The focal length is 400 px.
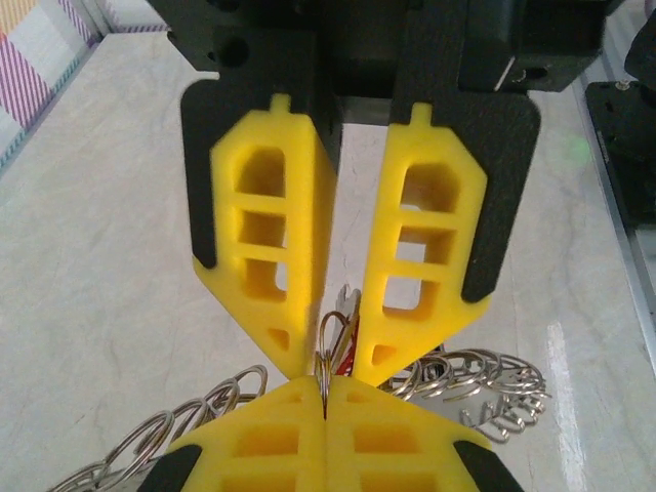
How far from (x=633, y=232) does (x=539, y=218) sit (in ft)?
0.261

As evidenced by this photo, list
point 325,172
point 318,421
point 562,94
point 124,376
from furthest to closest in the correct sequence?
point 562,94
point 124,376
point 325,172
point 318,421

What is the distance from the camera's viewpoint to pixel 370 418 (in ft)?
0.232

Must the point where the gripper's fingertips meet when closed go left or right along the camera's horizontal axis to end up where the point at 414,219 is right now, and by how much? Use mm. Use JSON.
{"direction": "right", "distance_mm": 17}

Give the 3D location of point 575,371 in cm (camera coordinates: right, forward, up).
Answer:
(19.4, 30.6, -9.5)

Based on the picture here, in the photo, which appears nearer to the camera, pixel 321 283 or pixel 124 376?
pixel 321 283

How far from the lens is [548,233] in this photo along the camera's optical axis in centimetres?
37.2

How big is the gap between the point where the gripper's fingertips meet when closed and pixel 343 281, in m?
0.282

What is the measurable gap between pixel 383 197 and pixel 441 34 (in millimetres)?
29

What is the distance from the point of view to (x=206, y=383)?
1.112 ft

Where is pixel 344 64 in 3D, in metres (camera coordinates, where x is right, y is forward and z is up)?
(0.005, 0.094, 0.043)

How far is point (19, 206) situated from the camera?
0.486 metres

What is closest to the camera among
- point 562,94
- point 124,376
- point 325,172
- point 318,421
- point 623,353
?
point 318,421

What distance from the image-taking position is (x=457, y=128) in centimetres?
7.1

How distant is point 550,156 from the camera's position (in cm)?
42.0

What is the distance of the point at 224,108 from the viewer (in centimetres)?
7.7

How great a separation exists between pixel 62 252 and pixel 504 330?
45.3 centimetres

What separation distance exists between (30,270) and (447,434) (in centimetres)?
49.6

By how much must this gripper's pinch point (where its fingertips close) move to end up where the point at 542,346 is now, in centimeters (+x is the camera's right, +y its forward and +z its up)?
(17.5, 22.6, -4.4)

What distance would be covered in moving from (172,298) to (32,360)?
0.139 meters

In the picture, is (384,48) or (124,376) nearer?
(384,48)

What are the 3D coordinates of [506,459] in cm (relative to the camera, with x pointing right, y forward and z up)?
(13.0, 28.1, -15.0)

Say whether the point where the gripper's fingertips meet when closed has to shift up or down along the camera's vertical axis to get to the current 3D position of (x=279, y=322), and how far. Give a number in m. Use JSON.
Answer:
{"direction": "up", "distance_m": 0.018}

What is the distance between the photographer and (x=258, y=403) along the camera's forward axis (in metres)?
0.077

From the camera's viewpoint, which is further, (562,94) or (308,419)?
(562,94)

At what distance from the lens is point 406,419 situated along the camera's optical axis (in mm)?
70

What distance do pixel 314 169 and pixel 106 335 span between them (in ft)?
1.217
